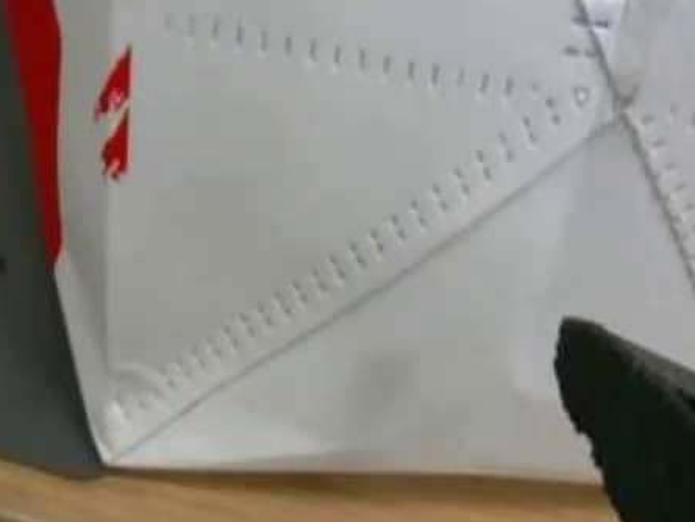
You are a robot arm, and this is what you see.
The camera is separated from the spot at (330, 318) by 18.4 cm.
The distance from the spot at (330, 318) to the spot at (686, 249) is 8.0 cm.
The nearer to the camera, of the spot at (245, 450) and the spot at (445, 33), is the spot at (445, 33).
